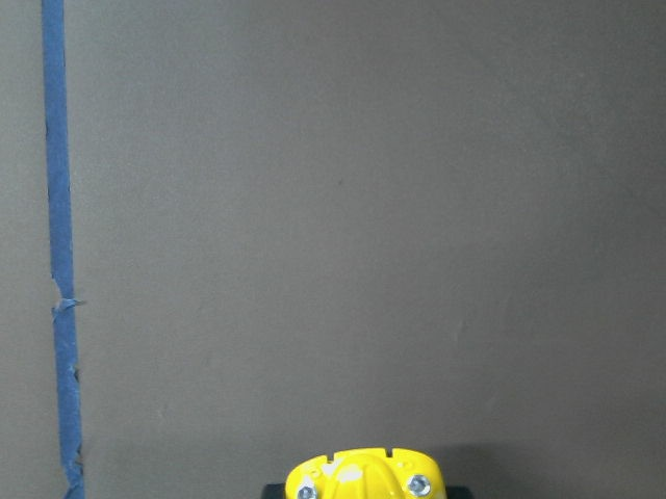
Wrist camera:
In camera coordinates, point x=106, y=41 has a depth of 21.0 centimeters.
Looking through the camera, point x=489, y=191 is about 19.2 centimeters away.
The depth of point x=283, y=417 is 19.4 centimeters.
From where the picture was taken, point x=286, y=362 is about 19.5 centimeters away.
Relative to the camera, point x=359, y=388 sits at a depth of 19.2 centimeters.
